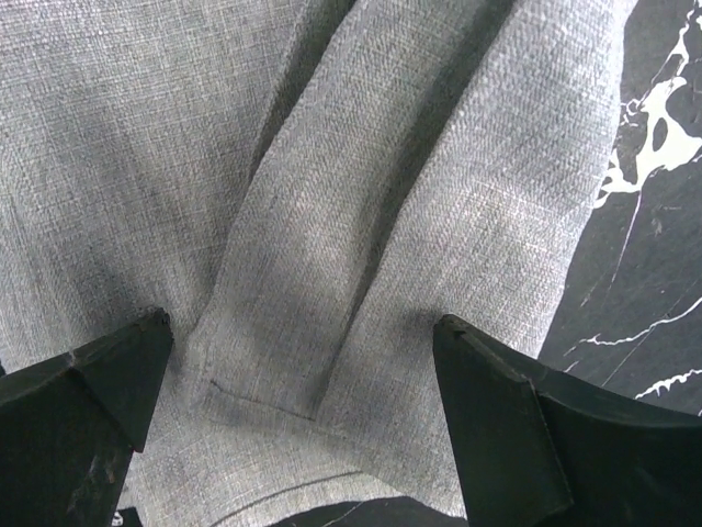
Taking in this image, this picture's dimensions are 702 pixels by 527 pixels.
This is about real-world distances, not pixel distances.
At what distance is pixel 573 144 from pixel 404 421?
0.315 feet

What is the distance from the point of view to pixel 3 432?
0.069 metres

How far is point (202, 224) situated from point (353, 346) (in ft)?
0.197

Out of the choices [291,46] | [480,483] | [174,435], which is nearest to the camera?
[480,483]

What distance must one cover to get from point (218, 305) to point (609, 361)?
0.142 metres

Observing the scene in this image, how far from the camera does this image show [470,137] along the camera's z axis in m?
0.127

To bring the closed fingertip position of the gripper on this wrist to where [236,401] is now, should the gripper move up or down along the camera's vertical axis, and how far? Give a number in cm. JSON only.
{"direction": "down", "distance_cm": 2.8}

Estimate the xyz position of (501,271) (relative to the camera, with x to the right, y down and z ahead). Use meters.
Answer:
(0.043, 0.002, 0.139)

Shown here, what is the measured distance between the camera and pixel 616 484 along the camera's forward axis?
6.1cm

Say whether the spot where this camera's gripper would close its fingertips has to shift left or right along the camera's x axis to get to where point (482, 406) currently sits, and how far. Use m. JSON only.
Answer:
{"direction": "right", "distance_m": 0.046}

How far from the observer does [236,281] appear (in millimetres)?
144

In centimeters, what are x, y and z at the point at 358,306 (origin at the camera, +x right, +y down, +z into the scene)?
(0.2, 1.4, 15.0)

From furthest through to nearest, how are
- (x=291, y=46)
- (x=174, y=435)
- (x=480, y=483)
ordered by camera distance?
1. (x=174, y=435)
2. (x=291, y=46)
3. (x=480, y=483)

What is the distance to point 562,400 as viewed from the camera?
0.079 metres

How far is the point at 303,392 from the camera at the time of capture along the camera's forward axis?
16.0cm

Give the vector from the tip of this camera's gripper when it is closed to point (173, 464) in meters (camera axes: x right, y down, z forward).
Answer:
(-0.044, 0.050, 0.011)

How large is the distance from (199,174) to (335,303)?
0.184ft

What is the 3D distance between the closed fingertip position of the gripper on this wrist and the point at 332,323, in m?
0.011

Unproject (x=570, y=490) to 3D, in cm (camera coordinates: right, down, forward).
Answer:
(3.2, 3.3, 7.1)

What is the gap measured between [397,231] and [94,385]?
86 mm

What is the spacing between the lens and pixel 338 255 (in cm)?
14.4

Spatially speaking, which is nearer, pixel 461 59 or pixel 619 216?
pixel 461 59

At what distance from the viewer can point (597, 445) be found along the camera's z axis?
64mm

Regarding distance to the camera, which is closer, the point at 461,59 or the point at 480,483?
the point at 480,483

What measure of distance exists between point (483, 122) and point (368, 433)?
104mm

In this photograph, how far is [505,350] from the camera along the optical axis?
10.9cm

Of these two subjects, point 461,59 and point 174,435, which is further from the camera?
point 174,435
